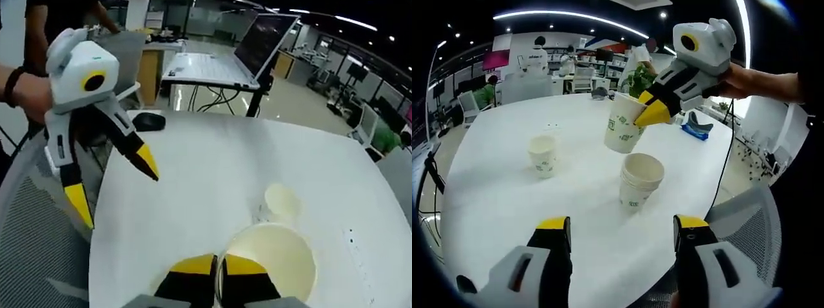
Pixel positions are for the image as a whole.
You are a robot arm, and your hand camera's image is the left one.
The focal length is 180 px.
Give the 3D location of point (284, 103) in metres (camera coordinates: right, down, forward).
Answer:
(1.295, -0.870, 2.678)

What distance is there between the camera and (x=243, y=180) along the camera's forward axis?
410mm

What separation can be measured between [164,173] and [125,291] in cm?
25.7

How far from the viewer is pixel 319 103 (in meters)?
3.27

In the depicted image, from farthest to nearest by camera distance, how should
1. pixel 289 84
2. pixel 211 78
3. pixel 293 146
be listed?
1. pixel 289 84
2. pixel 293 146
3. pixel 211 78

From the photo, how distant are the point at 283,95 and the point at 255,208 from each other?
3174mm

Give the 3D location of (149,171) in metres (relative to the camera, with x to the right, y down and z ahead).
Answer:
(-0.076, 0.023, 0.232)

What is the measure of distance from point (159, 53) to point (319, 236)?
1.93 m

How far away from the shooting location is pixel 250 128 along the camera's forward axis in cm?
58.3

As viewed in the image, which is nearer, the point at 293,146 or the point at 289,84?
the point at 293,146

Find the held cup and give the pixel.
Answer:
[279,261]

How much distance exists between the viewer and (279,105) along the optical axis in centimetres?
253.7

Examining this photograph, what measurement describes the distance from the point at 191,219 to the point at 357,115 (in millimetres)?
4012

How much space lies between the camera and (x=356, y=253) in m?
0.29

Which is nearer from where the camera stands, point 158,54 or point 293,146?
point 293,146

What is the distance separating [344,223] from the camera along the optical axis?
358 mm

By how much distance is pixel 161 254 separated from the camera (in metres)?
0.26

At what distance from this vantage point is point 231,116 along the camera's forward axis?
2.017 feet
